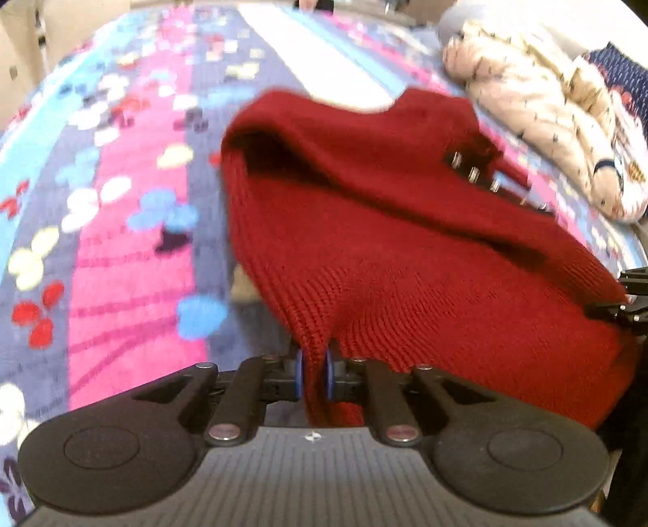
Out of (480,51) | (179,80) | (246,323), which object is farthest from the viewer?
(480,51)

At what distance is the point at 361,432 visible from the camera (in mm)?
64

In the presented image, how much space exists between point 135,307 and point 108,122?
32.0cm

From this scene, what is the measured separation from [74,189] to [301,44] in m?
0.725

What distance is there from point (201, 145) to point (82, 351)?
26.5 cm

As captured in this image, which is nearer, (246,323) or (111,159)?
(246,323)

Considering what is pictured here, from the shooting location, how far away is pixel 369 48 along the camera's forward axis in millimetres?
816

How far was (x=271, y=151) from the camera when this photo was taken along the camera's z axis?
10.59 inches

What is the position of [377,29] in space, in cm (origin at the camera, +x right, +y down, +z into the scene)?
(31.3, -121.7, 113.9)

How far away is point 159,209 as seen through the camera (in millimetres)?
257

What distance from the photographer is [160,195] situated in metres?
0.267

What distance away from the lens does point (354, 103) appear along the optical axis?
47.8 cm

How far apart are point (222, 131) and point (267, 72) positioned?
10.00 inches

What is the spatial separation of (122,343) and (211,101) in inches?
14.82

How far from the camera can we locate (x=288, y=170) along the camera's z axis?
27.2cm

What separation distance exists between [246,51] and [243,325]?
2.166 ft

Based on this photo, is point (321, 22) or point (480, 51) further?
point (321, 22)

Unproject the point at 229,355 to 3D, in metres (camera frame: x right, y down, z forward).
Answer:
(-0.060, 0.060, 0.202)

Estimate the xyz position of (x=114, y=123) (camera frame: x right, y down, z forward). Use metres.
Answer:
(-0.289, -0.212, 0.324)

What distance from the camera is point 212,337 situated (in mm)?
206

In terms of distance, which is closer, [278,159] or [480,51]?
[278,159]

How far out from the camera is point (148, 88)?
1.300ft

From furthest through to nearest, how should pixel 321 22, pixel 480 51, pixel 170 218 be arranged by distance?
pixel 321 22 → pixel 480 51 → pixel 170 218
